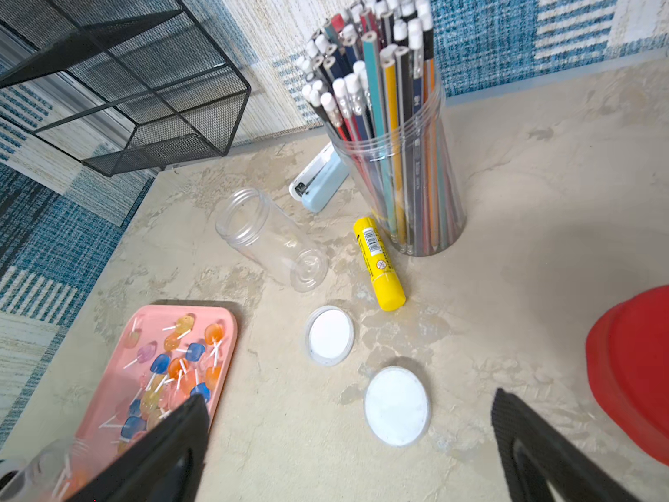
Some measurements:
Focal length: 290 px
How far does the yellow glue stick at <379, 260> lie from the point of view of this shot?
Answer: ~28.8cm
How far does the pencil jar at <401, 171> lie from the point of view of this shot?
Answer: ~20.6cm
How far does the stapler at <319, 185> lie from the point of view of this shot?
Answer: ~37.5cm
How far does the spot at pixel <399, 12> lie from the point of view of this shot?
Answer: ~16.2cm
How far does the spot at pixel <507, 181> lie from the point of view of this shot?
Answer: ~28.5cm
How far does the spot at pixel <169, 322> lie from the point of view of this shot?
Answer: ~41.9cm
